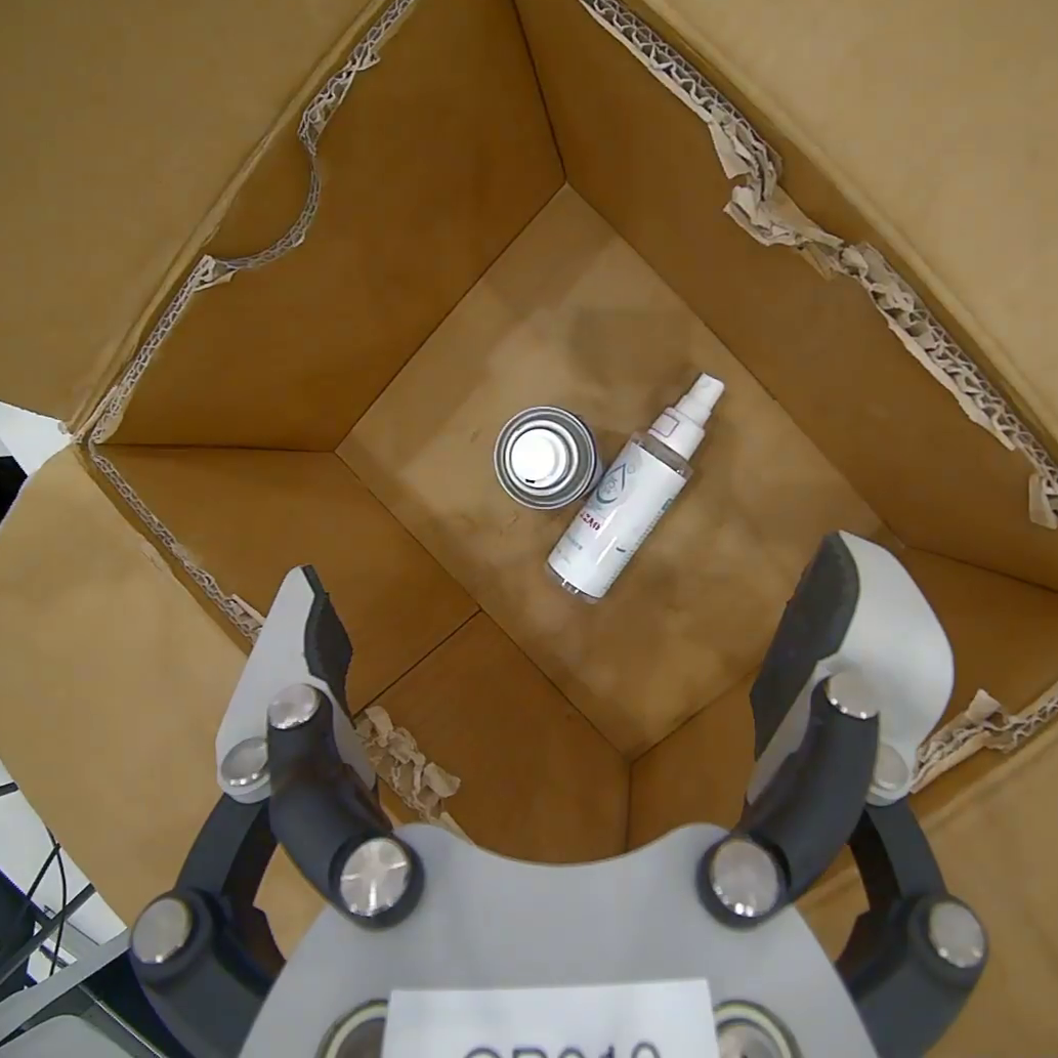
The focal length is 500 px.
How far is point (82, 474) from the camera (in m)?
0.17
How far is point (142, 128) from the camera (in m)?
0.13
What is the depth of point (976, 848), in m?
0.14
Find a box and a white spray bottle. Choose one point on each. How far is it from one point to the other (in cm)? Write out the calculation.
Box: pixel (282, 237), depth ≈ 18.2 cm
White spray bottle: pixel (645, 477), depth ≈ 26.6 cm
Difference in the image plane ≈ 17.1 cm
Depth difference = 26.6 - 18.2 = 8.4 cm
Total distance = √(difference in the image plane² + depth difference²) = √(17.1² + 8.4²) = 19.1 cm
